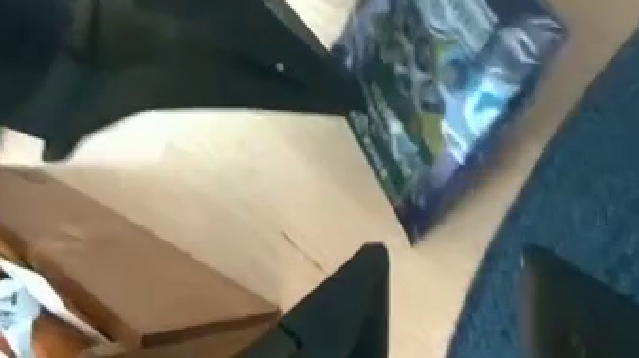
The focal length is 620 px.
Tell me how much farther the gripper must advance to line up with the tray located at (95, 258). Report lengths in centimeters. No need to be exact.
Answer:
Close to 9 cm.
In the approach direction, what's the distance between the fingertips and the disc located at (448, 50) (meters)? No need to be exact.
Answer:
0.06 m ahead.
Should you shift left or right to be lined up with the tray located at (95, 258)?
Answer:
For the tray located at (95, 258), it's left.
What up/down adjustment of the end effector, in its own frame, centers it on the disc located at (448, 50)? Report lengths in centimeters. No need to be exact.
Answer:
In the gripper's own frame, the vertical correction needed to align with the disc located at (448, 50) is 3 cm up.
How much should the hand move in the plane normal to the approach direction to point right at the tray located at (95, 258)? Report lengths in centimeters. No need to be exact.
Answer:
Move the gripper 12 cm left and 5 cm down.
